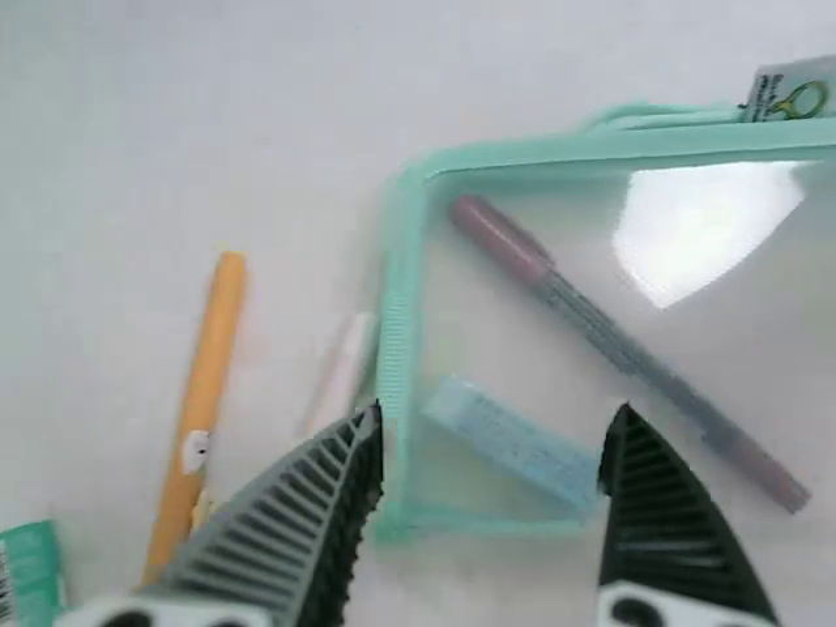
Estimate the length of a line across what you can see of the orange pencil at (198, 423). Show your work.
Real span ≈ 1.3 cm
Endpoints: (176, 419), (213, 427)
Span in the image = √((213 − 176)² + (427 − 419)²) = 38 px
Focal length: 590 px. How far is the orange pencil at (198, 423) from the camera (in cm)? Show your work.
Depth = focal length × real span ÷ span in the image = 590 × 1.3 ÷ 38 = 20.2 cm
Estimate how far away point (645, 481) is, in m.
0.10
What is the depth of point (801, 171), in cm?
20.5
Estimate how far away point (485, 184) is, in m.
0.22
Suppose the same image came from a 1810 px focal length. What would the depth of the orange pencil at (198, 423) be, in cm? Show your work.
Depth = focal length × real span ÷ span in the image = 1810 × 1.3 ÷ 38 = 61.9 cm
